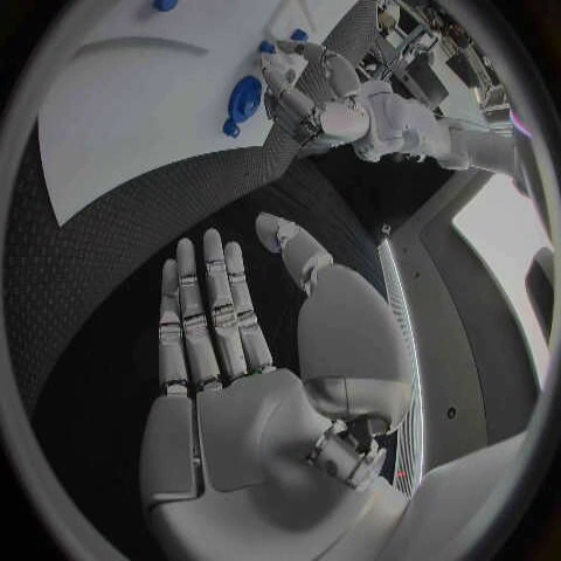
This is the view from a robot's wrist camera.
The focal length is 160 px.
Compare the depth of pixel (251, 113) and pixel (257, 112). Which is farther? Pixel (257, 112).
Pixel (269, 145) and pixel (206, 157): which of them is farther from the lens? Pixel (269, 145).
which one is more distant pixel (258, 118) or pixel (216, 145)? Pixel (258, 118).
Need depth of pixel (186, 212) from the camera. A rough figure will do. 249 mm.
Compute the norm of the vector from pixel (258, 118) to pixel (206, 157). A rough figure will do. 123 mm.
